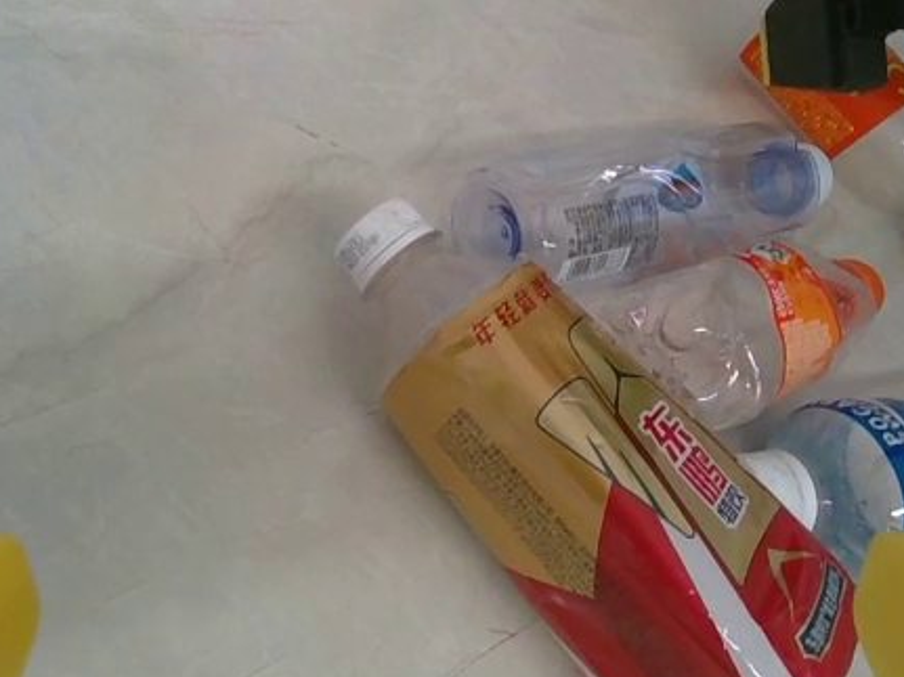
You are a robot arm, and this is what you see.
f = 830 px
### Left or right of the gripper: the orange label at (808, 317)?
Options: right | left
right

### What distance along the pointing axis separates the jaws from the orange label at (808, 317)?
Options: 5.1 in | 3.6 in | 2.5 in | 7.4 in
7.4 in

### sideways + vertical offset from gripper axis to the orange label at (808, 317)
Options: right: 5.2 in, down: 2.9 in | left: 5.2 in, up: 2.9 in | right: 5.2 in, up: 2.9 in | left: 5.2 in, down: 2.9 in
right: 5.2 in, down: 2.9 in

